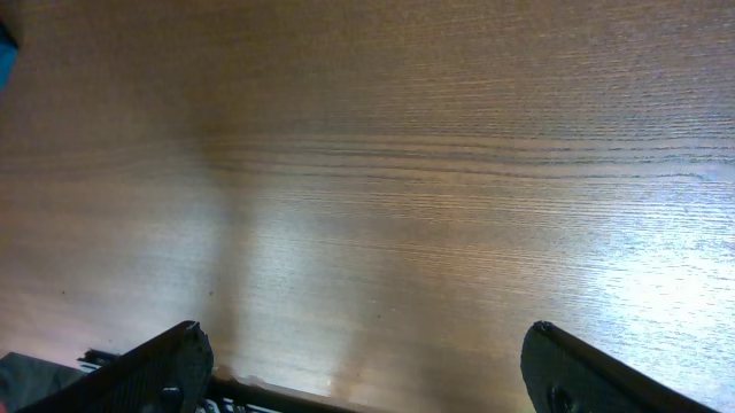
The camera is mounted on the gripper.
Estimate how far from the lens the spot at pixel [372, 287] is.
roughly 0.362 metres
Estimate how far from the lens the spot at pixel [54, 230] is.
roughly 0.501 metres
Estimate how far from the lens the spot at pixel [182, 340] is.
roughly 0.083 metres
Estimate how far from the lens the spot at pixel [377, 145] is.
roughly 0.298 metres
Estimate how far from the lens the spot at pixel [33, 176] is.
roughly 0.464 metres
